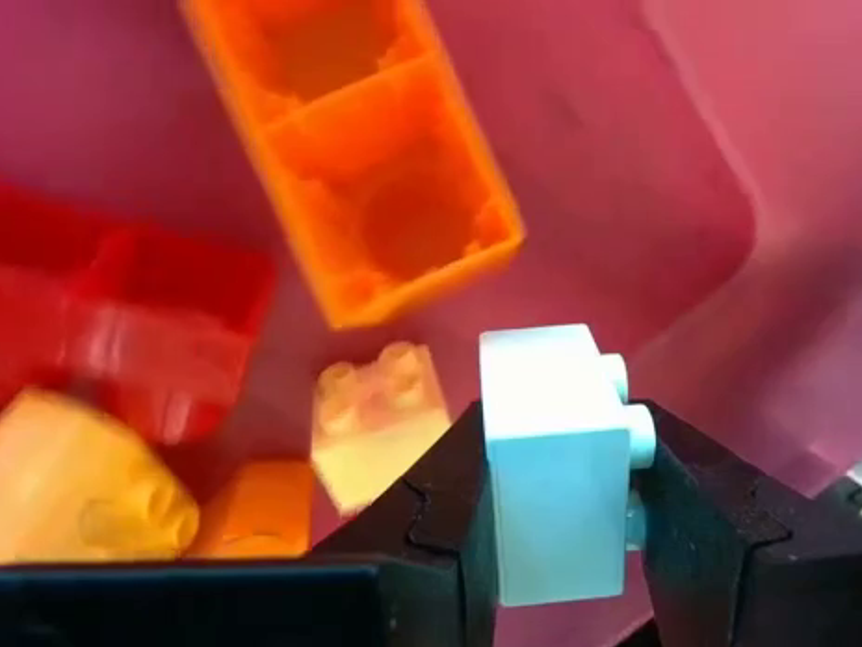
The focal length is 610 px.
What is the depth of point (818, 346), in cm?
17.2
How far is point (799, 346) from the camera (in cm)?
18.0
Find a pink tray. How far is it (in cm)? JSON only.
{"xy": [799, 242], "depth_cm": 17.7}
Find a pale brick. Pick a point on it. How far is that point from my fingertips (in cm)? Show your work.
Where the fingertips would meet: at (575, 434), depth ≈ 10.9 cm
Pale brick: at (554, 463), depth ≈ 8.4 cm
Ahead = object depth - fingertip depth = 8.4 - 10.9 = -2.5 cm
Right of the fingertips ≈ -0.5 cm
Down from the fingertips ≈ 0.0 cm
Distance = √(ahead² + right² + down²) = √((-2.5)² + (-0.5)² + 0.0²) = 2.5 cm
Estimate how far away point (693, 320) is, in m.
0.19
